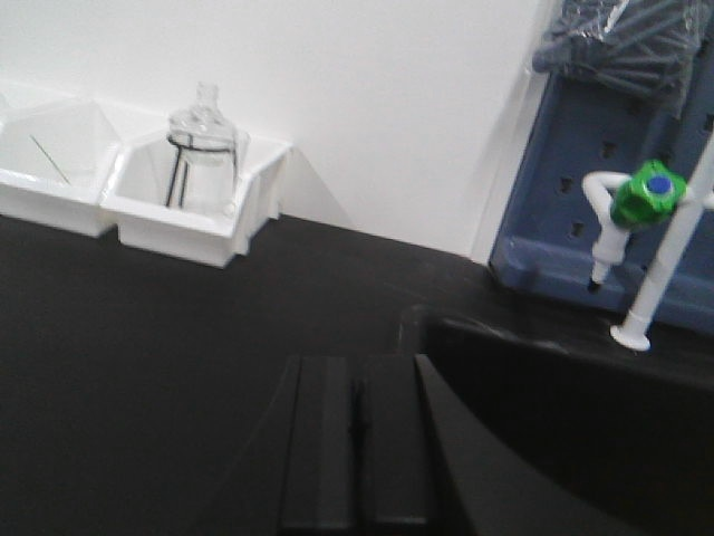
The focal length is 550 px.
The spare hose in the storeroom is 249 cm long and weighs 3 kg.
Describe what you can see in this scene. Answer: A black worktop runs across the scene, with a dark sink and a white tap with a green and blue knob on the right. White bins stand at the back left, one with a clear glass vessel in it, and a blue panel with something wrapped in plastic above it is at the back right. Dark gripper fingers show at the bottom.
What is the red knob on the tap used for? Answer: The knob is green and blue, not red.
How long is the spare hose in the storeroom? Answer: The spare hose is 249 cm long.
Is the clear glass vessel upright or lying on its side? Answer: Upright
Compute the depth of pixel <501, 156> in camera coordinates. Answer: approx. 0.750 m
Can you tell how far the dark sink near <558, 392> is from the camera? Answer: approx. 0.614 m
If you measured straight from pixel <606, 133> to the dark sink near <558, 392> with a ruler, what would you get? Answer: approx. 0.325 m
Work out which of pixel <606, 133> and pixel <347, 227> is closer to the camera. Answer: pixel <606, 133>
